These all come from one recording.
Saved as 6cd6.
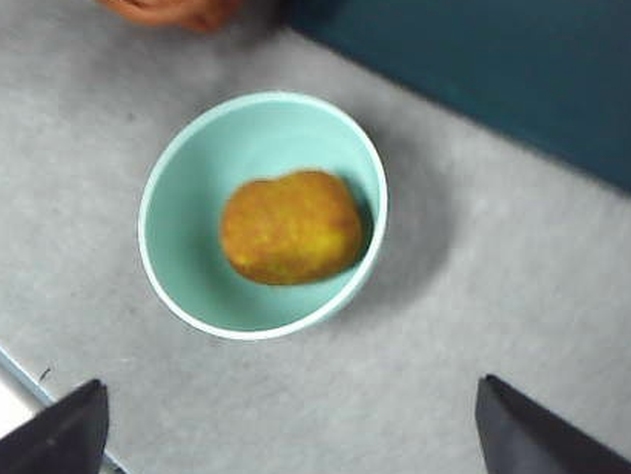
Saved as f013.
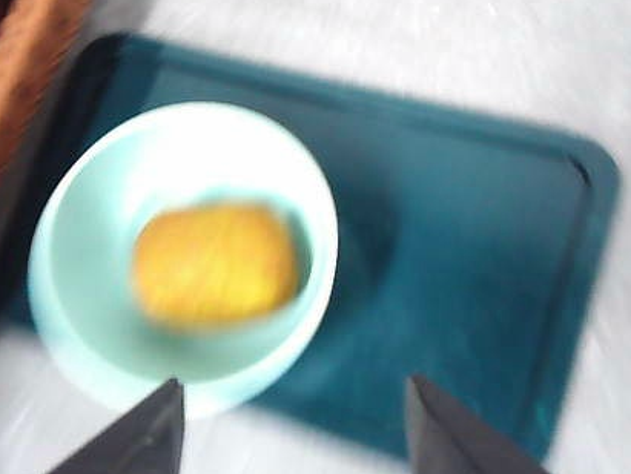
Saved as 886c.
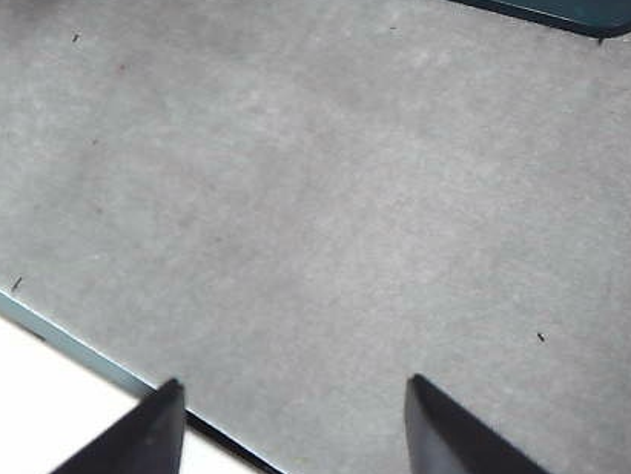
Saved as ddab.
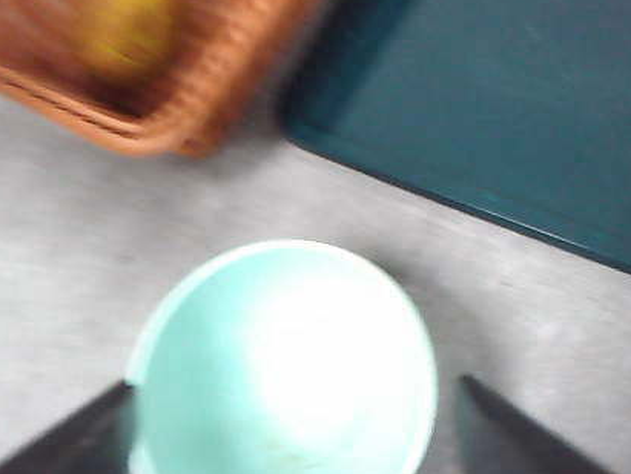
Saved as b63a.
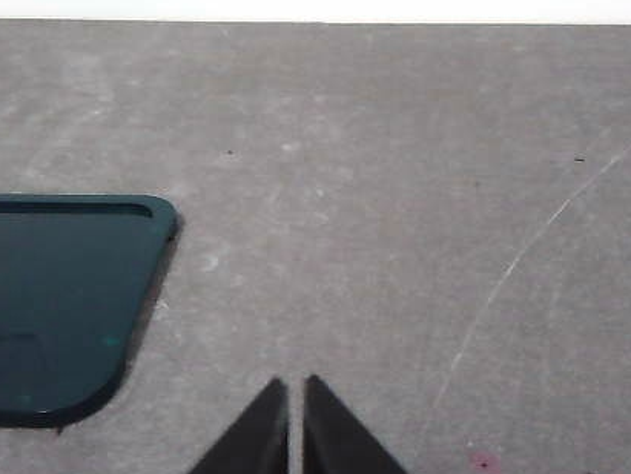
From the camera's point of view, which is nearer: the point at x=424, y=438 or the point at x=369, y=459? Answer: point at x=369, y=459
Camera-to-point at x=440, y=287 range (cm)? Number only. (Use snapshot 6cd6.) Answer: 33.8
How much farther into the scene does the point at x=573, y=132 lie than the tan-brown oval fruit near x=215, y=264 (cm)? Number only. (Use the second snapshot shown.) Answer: 4.2
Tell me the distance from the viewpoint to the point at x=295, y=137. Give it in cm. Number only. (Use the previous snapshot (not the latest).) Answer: 36.4
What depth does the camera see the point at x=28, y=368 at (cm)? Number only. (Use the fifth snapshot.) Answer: 28.2
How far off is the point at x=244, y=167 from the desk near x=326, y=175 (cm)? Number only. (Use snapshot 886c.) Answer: 4.5
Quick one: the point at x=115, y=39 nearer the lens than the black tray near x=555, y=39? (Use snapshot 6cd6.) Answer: No.
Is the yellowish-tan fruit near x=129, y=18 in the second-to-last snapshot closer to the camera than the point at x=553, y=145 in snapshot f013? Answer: No.
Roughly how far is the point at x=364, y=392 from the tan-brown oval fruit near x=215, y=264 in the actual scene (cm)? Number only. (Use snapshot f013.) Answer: 8.6
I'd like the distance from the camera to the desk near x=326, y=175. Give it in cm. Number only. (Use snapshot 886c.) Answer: 35.5
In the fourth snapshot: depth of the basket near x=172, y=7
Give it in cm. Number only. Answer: 37.8
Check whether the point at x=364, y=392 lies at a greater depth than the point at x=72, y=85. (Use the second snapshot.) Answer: No.
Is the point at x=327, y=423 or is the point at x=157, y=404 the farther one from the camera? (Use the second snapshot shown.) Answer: point at x=327, y=423
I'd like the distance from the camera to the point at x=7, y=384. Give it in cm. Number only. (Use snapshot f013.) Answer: 32.5
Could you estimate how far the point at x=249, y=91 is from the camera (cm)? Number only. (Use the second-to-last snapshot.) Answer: 37.5
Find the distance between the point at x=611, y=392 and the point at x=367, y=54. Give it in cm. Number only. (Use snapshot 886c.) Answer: 20.4
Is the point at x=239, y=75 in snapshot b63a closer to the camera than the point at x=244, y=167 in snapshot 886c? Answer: No.
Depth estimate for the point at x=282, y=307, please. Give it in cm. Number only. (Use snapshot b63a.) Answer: 32.3
